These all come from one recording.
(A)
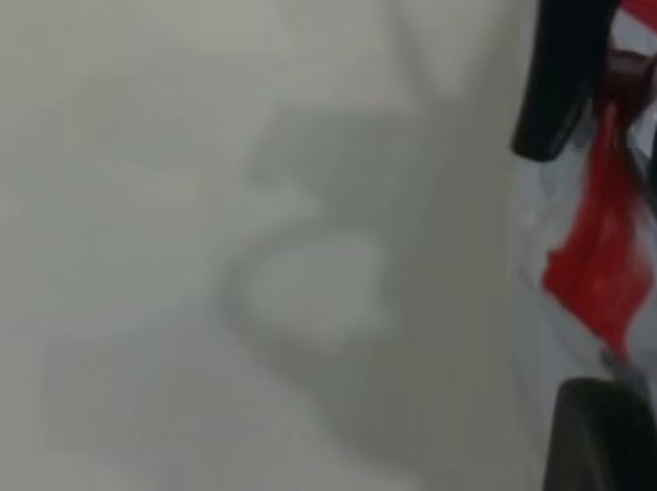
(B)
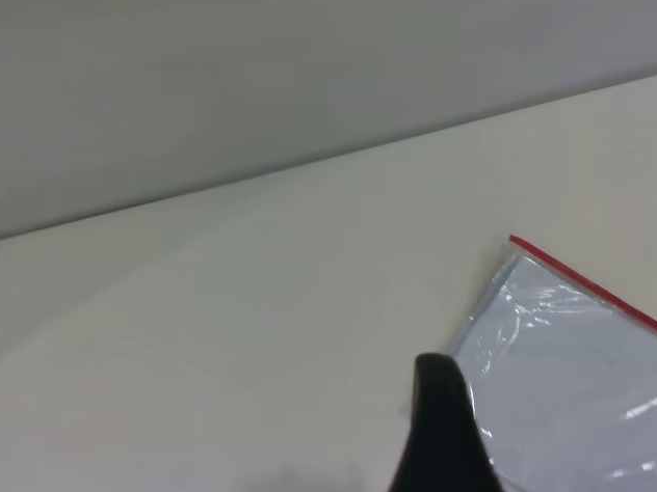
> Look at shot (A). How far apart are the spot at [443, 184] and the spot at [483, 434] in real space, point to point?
around 0.068 m
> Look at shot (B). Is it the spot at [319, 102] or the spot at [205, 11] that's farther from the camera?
the spot at [319, 102]
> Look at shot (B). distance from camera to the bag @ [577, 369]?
around 0.665 m
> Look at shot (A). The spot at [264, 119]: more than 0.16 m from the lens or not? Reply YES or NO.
YES
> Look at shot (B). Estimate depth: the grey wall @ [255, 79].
around 0.643 m
